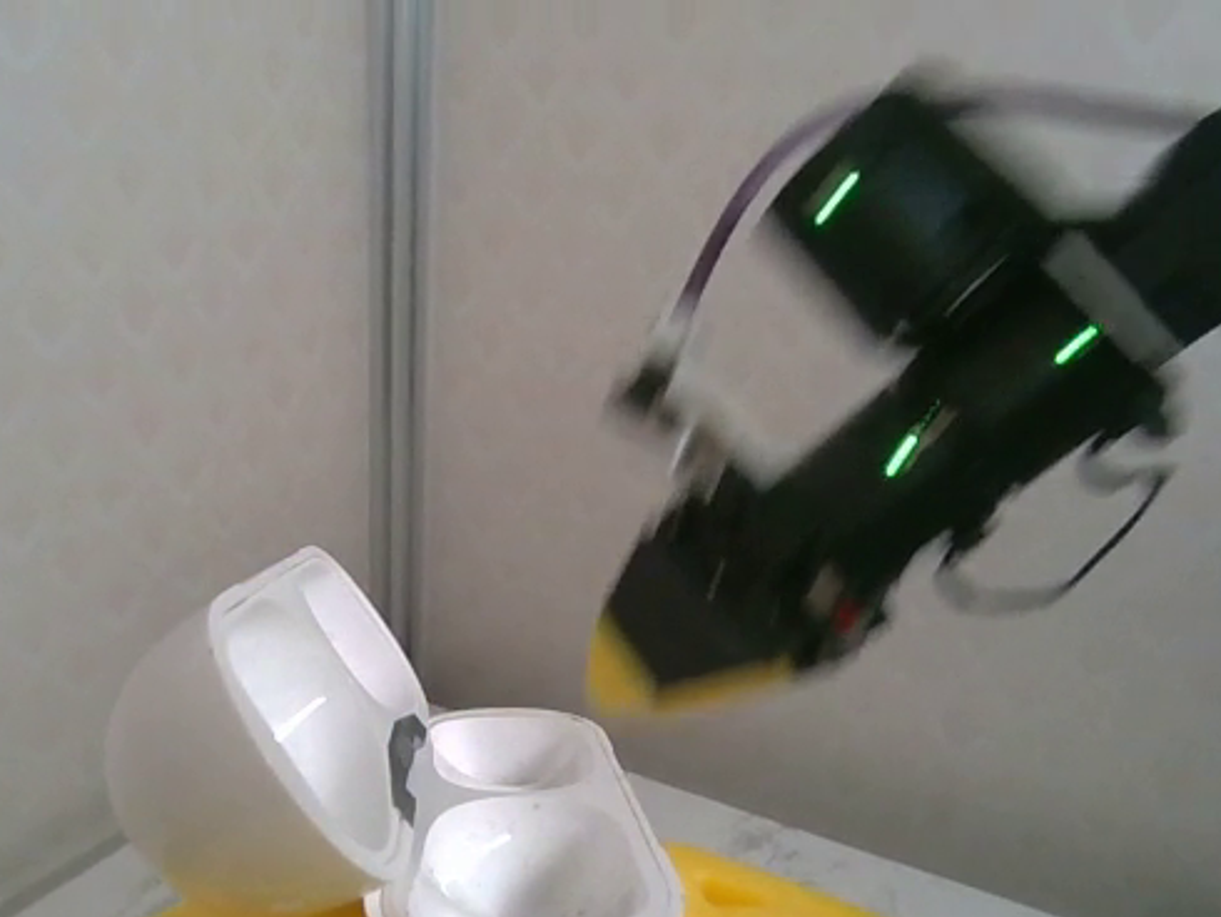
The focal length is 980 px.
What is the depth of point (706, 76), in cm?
63.3
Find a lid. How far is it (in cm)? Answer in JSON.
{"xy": [262, 748], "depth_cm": 5.8}
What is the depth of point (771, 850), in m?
0.670
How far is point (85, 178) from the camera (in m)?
0.526
